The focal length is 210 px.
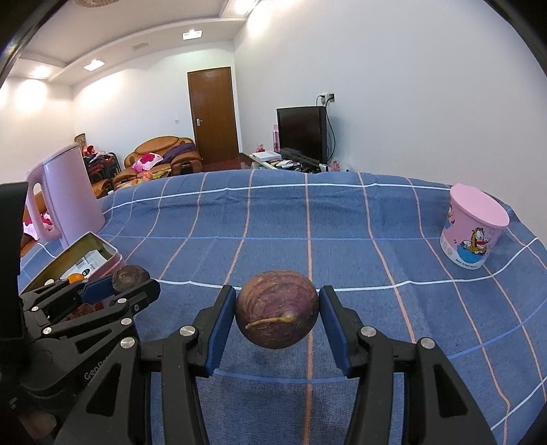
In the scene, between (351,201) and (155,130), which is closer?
(351,201)

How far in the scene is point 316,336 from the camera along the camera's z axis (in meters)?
0.16

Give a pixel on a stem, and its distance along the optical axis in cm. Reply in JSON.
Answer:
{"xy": [278, 317], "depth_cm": 9.5}

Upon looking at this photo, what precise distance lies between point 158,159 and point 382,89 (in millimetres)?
3207

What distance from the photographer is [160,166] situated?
2.66 meters

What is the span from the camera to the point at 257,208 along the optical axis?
1.037 ft

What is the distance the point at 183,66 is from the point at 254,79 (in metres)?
1.76

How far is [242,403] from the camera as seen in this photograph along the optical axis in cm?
11.2

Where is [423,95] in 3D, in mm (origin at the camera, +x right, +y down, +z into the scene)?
(731, -691, 664)

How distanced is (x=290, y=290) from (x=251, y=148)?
3.79 metres

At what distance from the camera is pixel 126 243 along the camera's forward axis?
299mm

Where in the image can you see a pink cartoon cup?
[474, 229]

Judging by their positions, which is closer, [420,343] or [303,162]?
[420,343]

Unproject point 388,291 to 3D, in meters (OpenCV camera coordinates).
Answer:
(0.114, 0.057, 0.186)

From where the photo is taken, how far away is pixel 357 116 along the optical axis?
3.831 ft

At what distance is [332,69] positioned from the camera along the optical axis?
1.16 metres

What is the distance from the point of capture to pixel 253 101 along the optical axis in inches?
110.54

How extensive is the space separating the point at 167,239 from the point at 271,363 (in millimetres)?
250

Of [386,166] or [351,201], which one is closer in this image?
[351,201]
